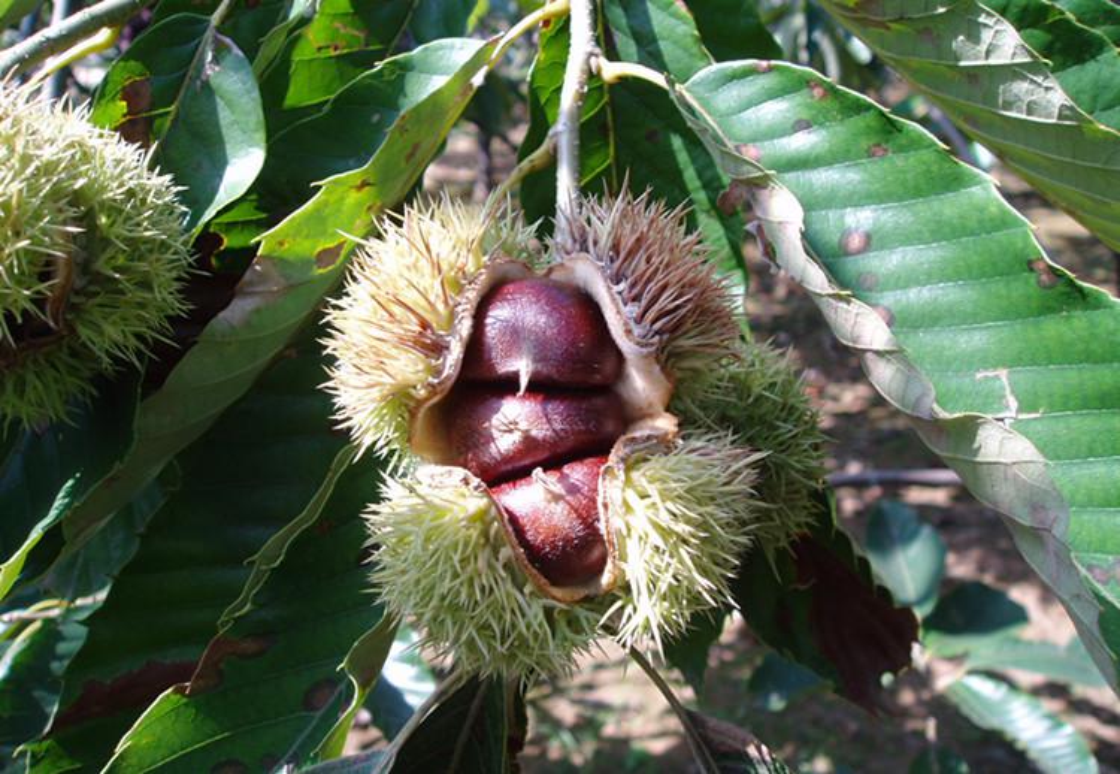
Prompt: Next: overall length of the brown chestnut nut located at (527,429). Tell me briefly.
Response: Maybe 2.8 centimetres.

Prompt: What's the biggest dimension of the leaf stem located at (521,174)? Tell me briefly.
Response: About 1.8 centimetres.

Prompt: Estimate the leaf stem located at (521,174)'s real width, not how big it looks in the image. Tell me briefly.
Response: 0.3 centimetres wide.

